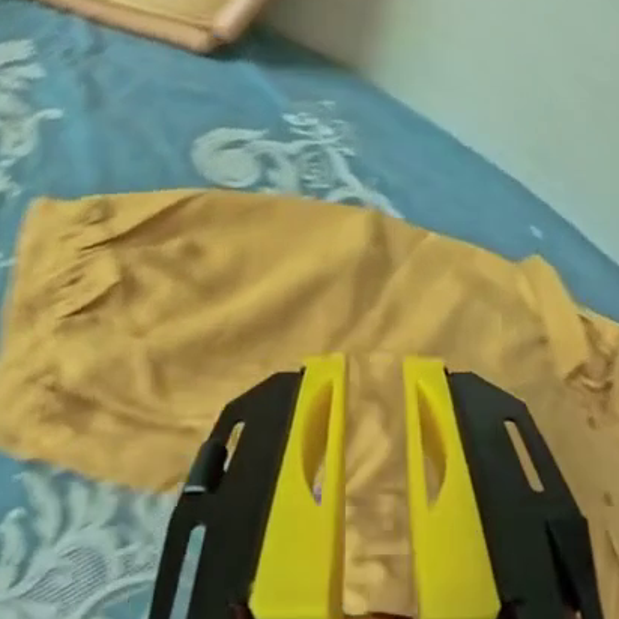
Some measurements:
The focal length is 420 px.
**Question:** Where along the depth axis is the point at (495, 579), counting from the camera? Give it in millimetres.
**Answer:** 56

**Question:** How far from the camera would you say the point at (5, 439) is? Give it in millimetres.
**Answer:** 215

**Question:** What depth does the camera see the point at (35, 170) at? Give it in millimetres.
**Answer:** 328

**Question:** Would the point at (486, 522) be more than 100 mm from the camera in this shot? Write 1 for yes and 0 for no.
**Answer:** 0

**Question:** Depth estimate for the point at (200, 164), please. Give it in millimetres.
**Answer:** 411

